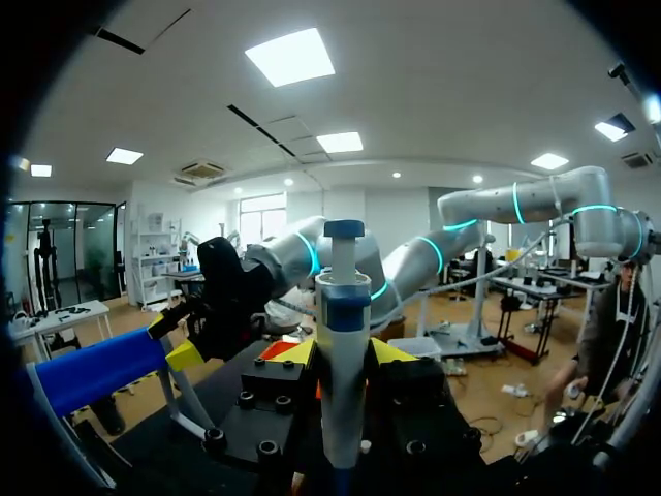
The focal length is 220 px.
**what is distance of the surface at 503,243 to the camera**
4.62 metres.

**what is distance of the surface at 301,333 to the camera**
2.70 metres.

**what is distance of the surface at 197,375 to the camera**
1.46 metres.

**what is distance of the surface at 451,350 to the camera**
1.83 metres.

